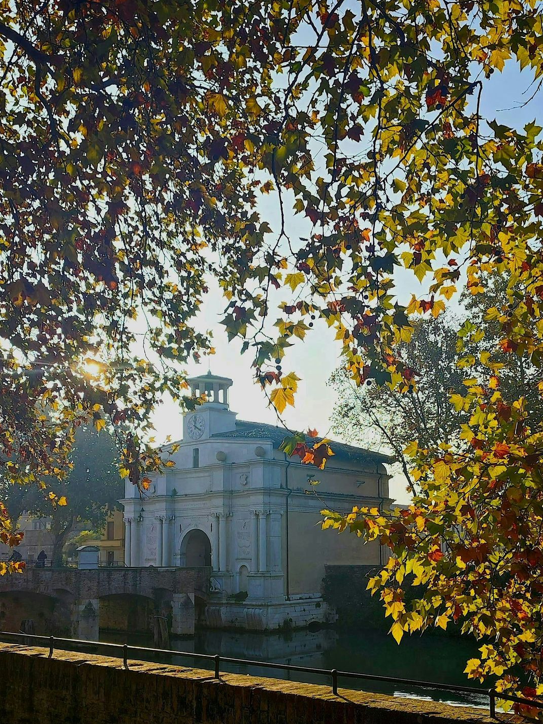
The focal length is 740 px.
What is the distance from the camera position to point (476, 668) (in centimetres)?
577

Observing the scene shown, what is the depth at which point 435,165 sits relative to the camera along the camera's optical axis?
485 centimetres

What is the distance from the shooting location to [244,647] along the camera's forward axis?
3094cm

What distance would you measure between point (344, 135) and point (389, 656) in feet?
87.4

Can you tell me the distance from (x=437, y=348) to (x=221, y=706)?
25185 millimetres

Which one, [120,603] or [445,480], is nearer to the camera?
[445,480]

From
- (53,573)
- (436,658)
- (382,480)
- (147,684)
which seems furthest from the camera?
(382,480)

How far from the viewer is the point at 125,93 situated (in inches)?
236

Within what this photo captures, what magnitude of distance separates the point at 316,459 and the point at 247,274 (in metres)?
1.90

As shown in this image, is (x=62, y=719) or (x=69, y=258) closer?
(x=69, y=258)

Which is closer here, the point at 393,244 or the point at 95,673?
the point at 393,244

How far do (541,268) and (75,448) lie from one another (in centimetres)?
4251

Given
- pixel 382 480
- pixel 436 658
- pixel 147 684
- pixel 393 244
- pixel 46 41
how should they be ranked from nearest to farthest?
pixel 393 244 < pixel 46 41 < pixel 147 684 < pixel 436 658 < pixel 382 480

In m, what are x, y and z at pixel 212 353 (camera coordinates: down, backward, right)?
(-0.10, -8.29, -0.67)

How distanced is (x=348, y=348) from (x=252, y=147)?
1.66m

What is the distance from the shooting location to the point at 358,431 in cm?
3164

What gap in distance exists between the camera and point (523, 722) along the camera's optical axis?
454cm

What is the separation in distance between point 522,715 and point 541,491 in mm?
1490

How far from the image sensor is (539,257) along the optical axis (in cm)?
473

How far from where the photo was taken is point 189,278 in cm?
820

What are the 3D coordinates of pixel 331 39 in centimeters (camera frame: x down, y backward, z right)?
(-194, -448, 36)

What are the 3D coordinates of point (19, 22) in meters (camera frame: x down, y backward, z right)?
(-3.14, -6.91, -2.33)

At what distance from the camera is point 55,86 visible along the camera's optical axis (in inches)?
230
